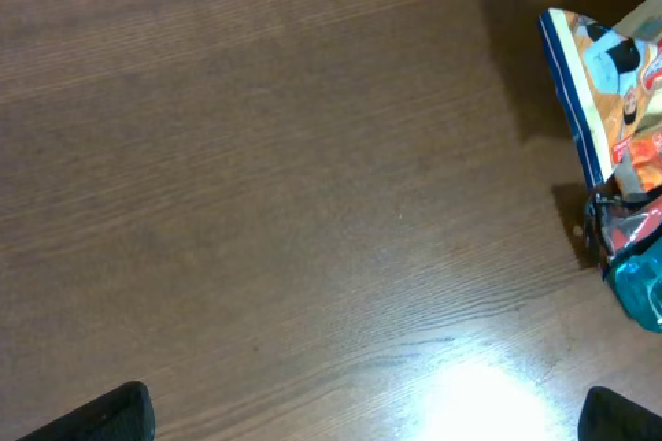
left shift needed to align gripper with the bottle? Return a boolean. false
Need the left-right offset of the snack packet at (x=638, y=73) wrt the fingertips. right by 20.4 centimeters
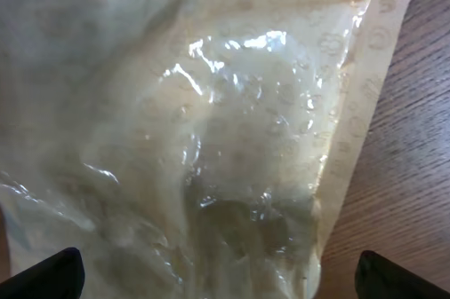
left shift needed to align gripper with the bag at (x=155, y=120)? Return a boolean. true
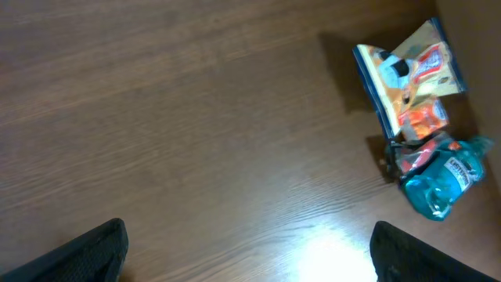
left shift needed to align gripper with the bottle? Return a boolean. false
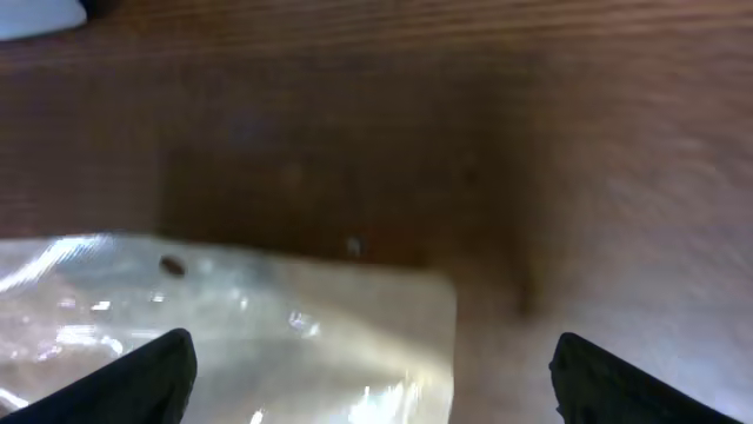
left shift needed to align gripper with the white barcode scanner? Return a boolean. true
